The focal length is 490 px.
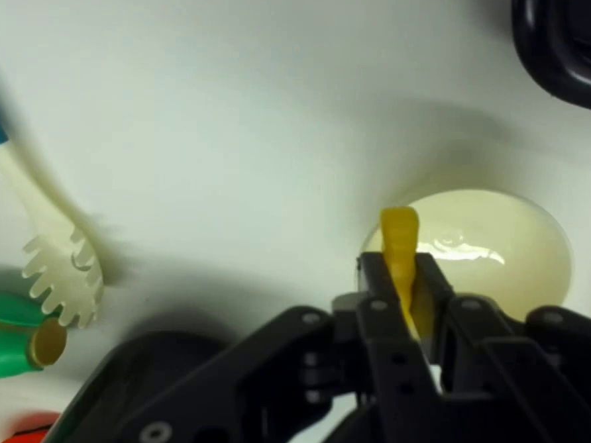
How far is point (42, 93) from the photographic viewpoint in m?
0.213

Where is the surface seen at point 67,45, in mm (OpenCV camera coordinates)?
(-93, -72, 201)

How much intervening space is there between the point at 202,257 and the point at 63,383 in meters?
0.150

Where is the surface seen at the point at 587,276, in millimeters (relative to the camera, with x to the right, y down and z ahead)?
(136, 26, 224)

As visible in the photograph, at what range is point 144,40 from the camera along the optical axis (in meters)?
0.195

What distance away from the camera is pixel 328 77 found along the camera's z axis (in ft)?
0.633

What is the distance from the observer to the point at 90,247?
25.0 cm

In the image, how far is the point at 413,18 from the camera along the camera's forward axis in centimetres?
17.8

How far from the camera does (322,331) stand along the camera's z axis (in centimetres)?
11.6

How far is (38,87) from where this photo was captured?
212 mm

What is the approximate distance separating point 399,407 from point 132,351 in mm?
206

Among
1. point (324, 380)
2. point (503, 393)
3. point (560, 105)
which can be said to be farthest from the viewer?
point (560, 105)

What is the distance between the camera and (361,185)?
0.215 metres

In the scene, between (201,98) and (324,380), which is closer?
(324,380)

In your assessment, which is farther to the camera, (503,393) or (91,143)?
(91,143)

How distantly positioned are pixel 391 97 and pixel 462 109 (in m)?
0.029

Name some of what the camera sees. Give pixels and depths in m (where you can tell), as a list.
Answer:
- black tray (568,65): 0.151 m
- dark round container (144,380): 0.237 m
- shiny cream bowl (495,249)
- blue-handled pasta server (57,261): 0.247 m
